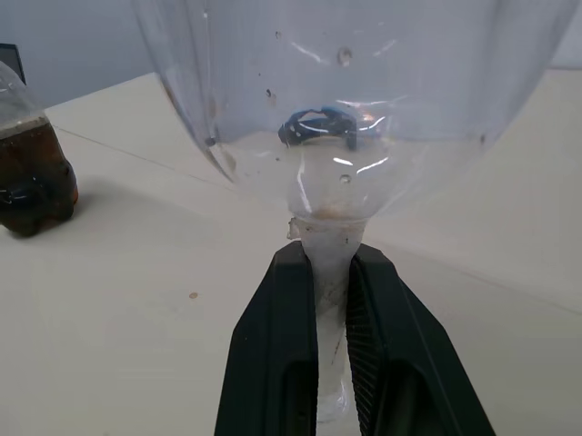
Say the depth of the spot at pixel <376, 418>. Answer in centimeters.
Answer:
The spot at pixel <376, 418> appears at a camera distance of 6.5 centimeters.
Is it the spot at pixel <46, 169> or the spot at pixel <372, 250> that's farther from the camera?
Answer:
Looking at the spot at pixel <46, 169> and the spot at pixel <372, 250>, the one further back is the spot at pixel <46, 169>.
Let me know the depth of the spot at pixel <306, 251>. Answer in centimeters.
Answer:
In this image, the depth of the spot at pixel <306, 251> is roughly 7.9 centimeters.
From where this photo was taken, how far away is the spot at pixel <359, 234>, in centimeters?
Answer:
The camera depth at the spot at pixel <359, 234> is 7.9 centimeters.
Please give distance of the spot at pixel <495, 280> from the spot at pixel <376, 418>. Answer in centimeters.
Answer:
A string stretched from the spot at pixel <495, 280> to the spot at pixel <376, 418> would measure 15.8 centimeters.
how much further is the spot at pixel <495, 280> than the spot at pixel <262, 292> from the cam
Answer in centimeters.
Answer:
Taking the spot at pixel <262, 292> as the reference, the spot at pixel <495, 280> is farther away by 12.3 centimeters.
